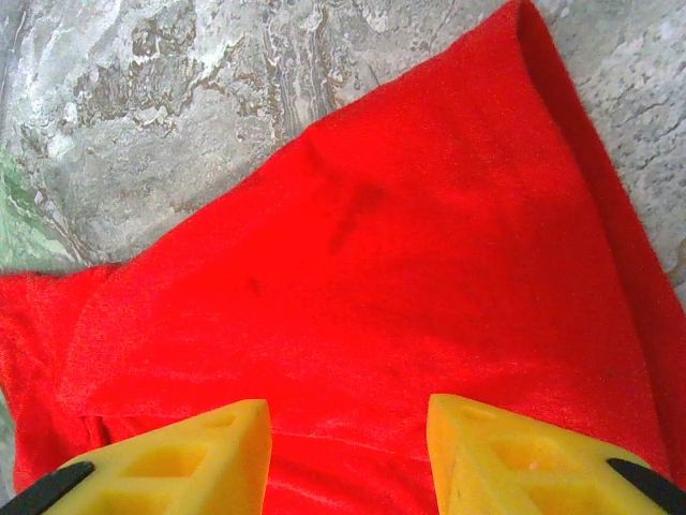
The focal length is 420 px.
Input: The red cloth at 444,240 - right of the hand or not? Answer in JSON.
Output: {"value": true}
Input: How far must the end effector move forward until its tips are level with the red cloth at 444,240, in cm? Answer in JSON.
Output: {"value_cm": 4.4}
